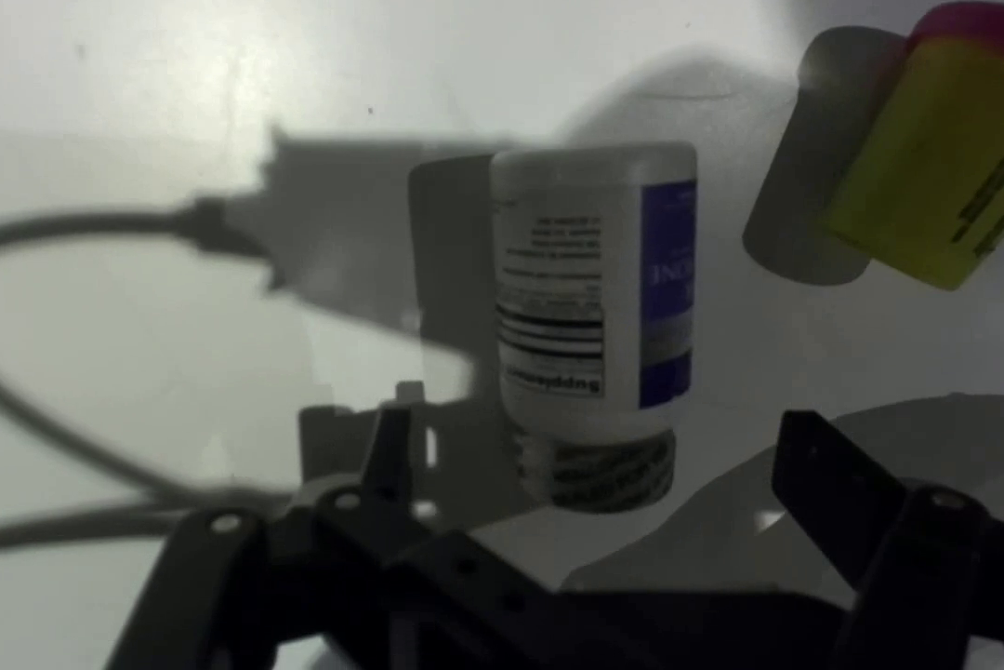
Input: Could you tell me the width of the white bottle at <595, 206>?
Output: Around 0.045 metres across.
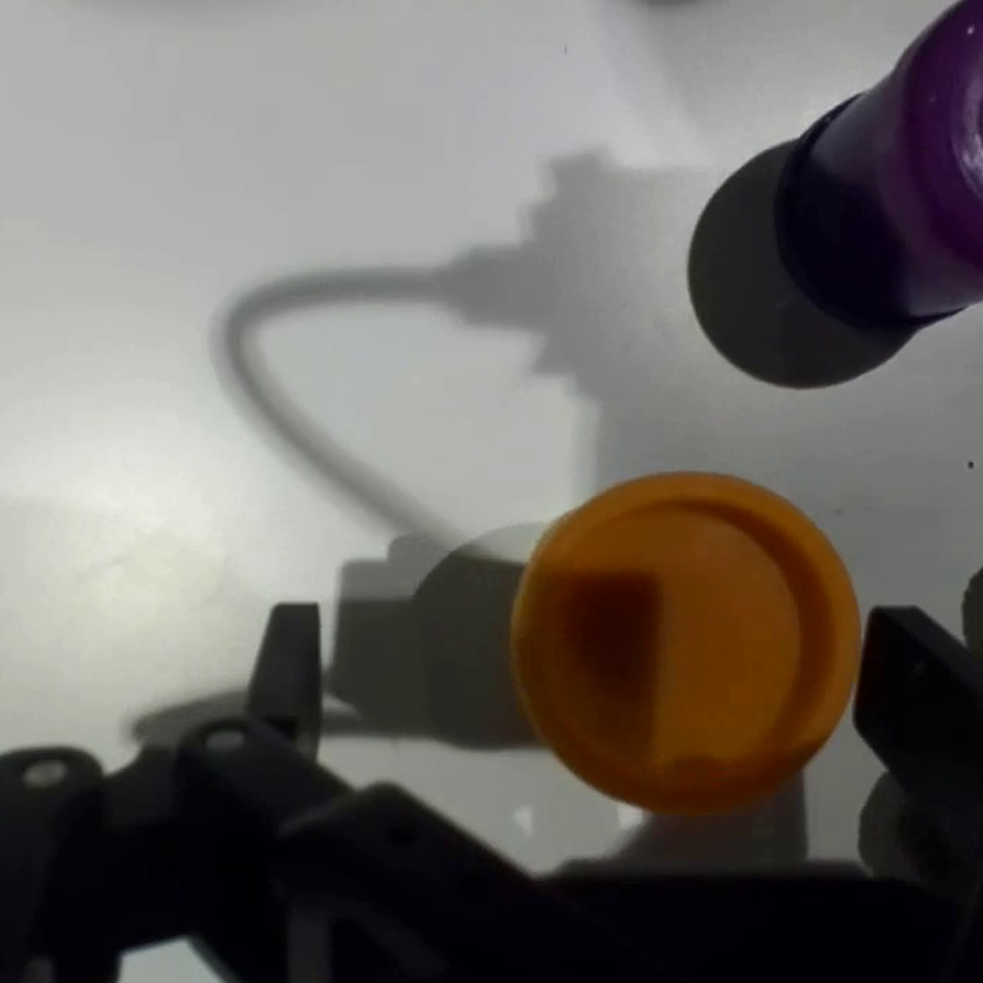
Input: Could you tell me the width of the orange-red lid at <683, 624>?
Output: Around 0.054 metres across.
